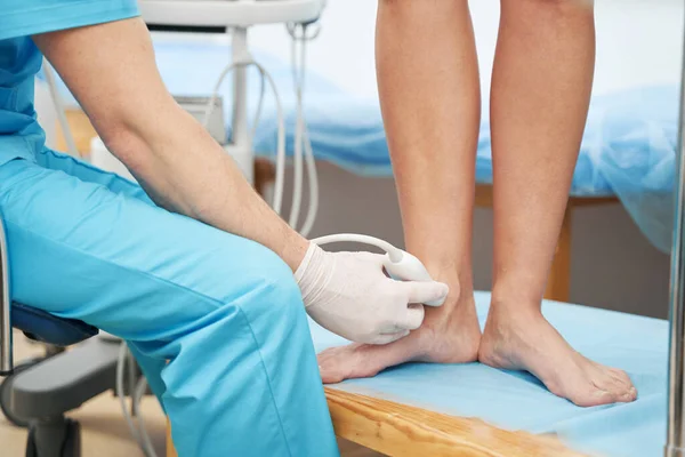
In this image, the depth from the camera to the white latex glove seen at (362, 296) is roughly 1509mm.
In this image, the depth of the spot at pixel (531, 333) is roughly 1589mm.
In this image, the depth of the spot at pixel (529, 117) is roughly 1650mm.
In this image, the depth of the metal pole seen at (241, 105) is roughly 2347mm.
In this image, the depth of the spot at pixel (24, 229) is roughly 1406mm.
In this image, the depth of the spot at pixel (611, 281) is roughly 2623mm.
